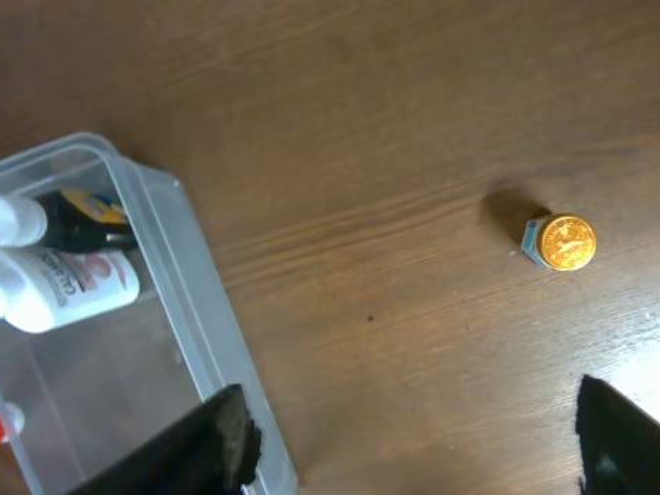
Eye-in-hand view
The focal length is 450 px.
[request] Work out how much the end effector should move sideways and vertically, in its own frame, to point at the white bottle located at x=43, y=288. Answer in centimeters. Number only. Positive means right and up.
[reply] (-22.4, -6.9)
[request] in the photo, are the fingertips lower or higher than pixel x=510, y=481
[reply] higher
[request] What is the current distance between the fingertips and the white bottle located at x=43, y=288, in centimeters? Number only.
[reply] 29.0
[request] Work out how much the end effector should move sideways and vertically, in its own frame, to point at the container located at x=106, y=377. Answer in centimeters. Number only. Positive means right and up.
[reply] (-25.1, -19.1)
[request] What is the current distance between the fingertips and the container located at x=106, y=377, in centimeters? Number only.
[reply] 38.8
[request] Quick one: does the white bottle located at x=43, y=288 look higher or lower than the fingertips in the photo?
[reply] higher
